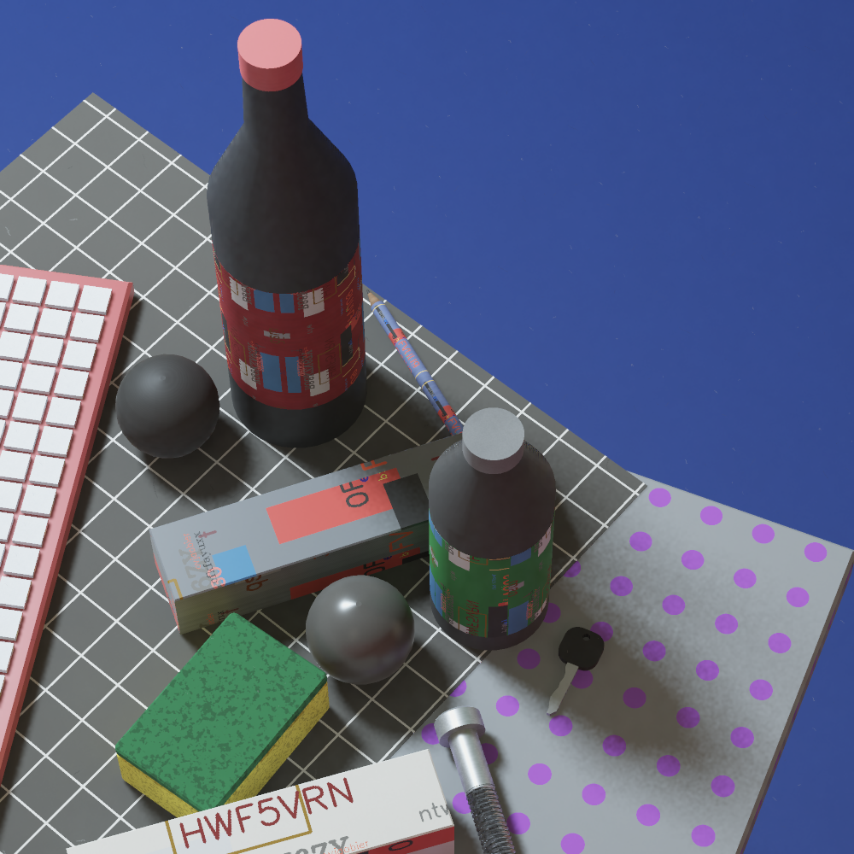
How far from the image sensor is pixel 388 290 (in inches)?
95.20

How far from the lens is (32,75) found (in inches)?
100.26

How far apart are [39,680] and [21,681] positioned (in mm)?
16

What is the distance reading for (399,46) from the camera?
100.84 inches

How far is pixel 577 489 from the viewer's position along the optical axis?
1528 millimetres

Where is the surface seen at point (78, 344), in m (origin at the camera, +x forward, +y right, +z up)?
(1.560, -0.195, 0.046)

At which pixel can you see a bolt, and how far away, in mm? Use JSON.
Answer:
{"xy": [475, 775], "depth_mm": 1417}

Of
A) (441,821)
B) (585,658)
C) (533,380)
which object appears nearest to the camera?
(441,821)

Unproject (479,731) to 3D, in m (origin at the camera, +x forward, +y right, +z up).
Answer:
(1.438, 0.027, -0.157)

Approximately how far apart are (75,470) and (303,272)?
0.662 feet

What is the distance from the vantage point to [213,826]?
1.38 metres

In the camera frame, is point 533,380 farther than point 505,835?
Yes

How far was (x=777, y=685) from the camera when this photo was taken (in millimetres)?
1465

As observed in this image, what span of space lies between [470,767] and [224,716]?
0.13 metres

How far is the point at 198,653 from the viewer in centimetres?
143.5

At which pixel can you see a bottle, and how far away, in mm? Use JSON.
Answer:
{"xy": [287, 255], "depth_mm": 1388}

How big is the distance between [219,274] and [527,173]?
107.1 centimetres

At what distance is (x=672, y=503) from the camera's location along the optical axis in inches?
59.97

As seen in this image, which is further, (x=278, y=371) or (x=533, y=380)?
(x=533, y=380)
